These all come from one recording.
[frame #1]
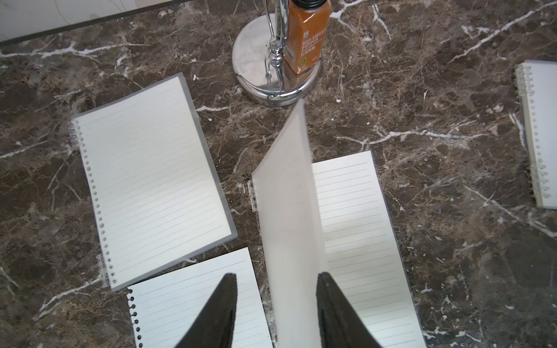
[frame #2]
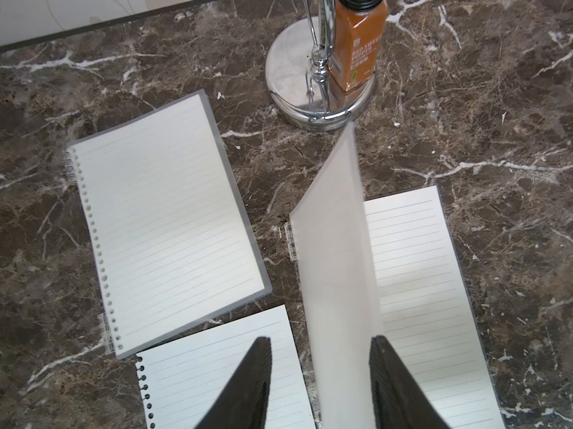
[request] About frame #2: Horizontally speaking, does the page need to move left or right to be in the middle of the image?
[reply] left
